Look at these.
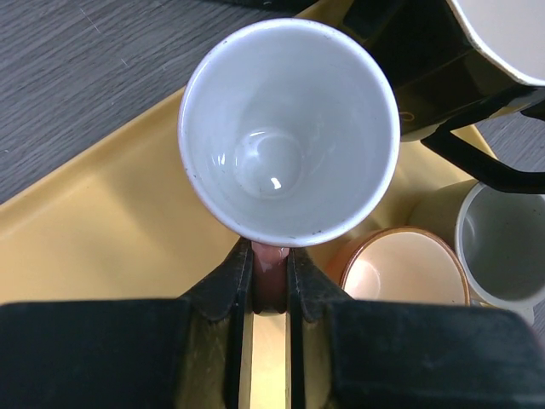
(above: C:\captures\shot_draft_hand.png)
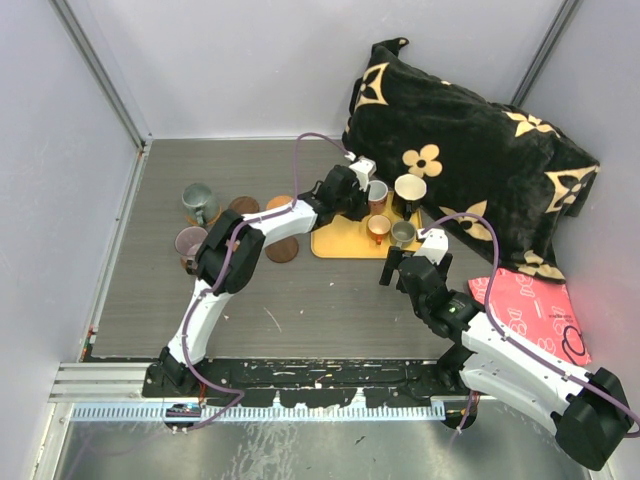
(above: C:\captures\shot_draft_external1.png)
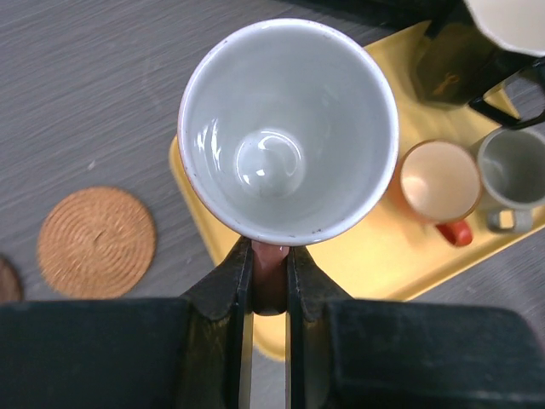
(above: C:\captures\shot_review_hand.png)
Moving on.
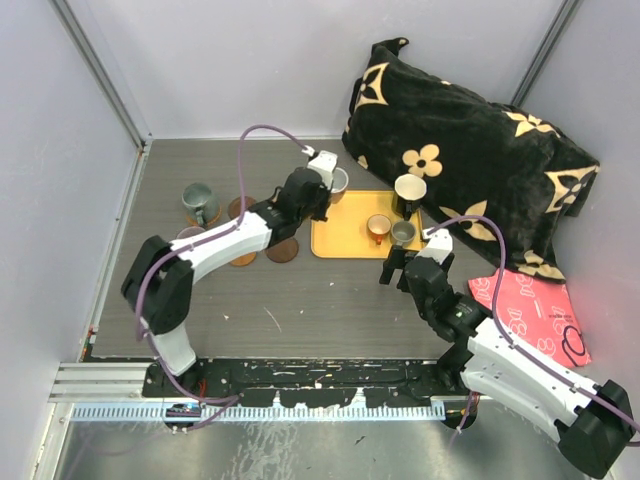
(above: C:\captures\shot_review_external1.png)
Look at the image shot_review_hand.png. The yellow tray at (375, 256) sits 29 cm from the camera.
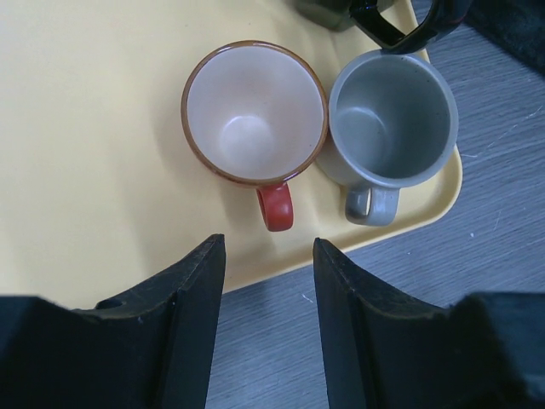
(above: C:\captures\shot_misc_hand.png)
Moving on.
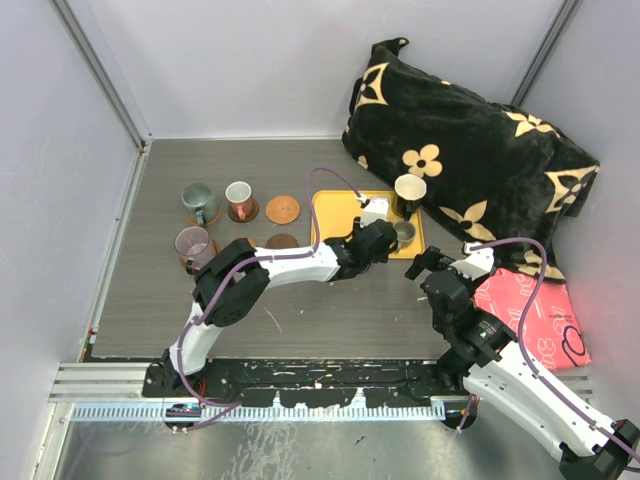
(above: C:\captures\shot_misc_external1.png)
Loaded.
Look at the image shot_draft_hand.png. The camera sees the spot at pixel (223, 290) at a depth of 9 cm.
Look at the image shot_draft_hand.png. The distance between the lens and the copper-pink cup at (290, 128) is 14 cm.
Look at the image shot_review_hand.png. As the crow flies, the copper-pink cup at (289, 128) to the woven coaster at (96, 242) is 22 cm.
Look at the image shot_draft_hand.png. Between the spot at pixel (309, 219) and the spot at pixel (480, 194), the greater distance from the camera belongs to the spot at pixel (480, 194).
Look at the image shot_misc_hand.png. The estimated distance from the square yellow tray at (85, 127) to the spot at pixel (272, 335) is 16 cm.
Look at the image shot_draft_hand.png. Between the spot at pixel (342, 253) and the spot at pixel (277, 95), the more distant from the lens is the spot at pixel (342, 253).
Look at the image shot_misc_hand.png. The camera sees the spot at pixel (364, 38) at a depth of 22 cm.
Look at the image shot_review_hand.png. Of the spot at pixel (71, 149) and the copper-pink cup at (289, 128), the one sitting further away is the spot at pixel (71, 149).
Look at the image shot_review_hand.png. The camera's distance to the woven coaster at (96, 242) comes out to 28 cm.
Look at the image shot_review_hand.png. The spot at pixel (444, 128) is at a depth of 31 cm.
